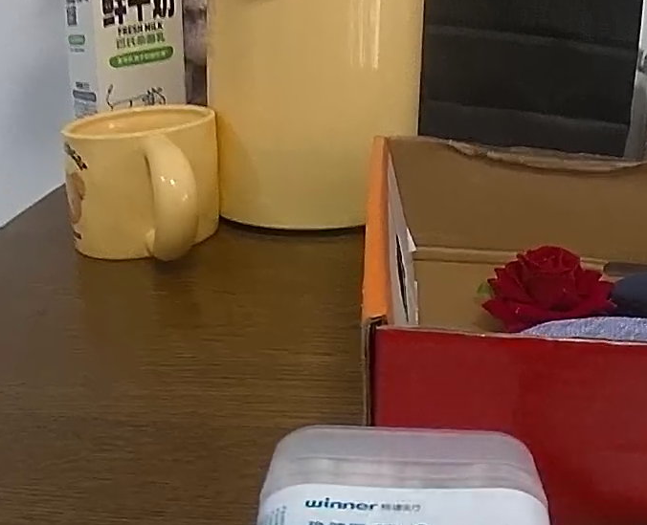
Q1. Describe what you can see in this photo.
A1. A dark wooden table holds a yellow mug, a larger yellow container and a carton with Chinese writing on it. On the right is a red and orange cardboard box with a red flower and some bluish items inside. A clear-topped plastic container with a white label sits at the front.

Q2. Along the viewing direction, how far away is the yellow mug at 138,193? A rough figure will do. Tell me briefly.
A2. Maybe 0.40 m.

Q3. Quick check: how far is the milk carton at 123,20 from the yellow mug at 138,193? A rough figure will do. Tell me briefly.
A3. 0.18 m or so.

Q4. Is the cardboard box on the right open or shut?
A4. Open at the top

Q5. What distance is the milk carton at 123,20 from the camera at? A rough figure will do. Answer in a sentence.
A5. It's 0.49 m away.

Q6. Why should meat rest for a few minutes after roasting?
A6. Resting lets the juices settle, so less runs out when the meat is cut.

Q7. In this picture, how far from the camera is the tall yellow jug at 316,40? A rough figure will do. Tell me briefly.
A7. About 0.41 m.

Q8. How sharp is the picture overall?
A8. Slightly soft and a bit grainy

